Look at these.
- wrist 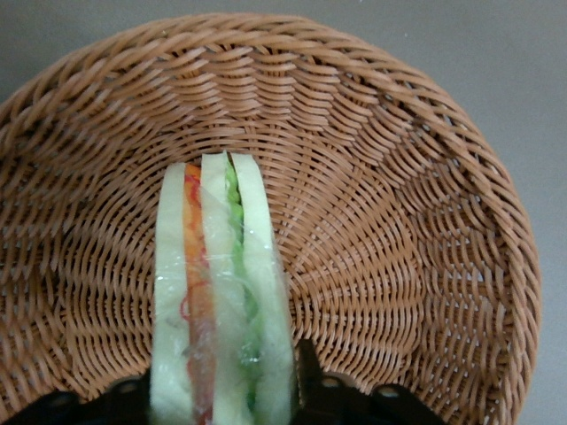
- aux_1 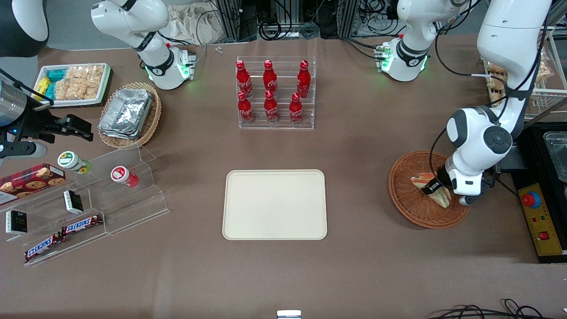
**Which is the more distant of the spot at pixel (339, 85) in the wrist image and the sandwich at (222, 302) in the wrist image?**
the spot at pixel (339, 85) in the wrist image

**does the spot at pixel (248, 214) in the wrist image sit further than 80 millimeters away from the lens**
yes

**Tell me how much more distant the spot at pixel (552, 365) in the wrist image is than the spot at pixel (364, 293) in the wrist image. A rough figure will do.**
about 36 millimeters

